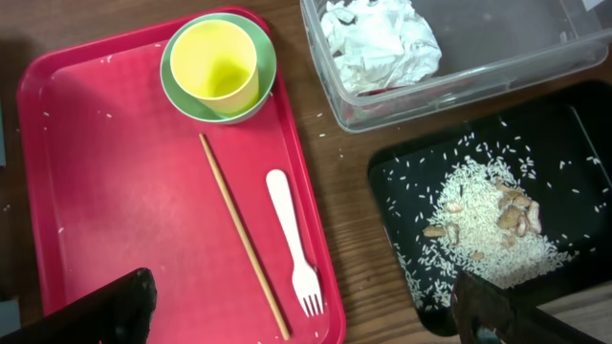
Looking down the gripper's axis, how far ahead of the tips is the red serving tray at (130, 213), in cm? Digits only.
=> 22
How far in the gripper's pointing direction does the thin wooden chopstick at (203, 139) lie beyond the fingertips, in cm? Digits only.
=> 26
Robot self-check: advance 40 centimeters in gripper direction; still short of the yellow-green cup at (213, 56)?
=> No.
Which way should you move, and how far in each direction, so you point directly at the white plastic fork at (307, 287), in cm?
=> right 0, down 17
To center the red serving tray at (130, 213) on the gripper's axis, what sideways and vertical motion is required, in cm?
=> left 19, down 11
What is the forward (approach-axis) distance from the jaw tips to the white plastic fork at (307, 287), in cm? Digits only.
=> 17
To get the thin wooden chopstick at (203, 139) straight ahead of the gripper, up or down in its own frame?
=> down
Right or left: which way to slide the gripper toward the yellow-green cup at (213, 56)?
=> left
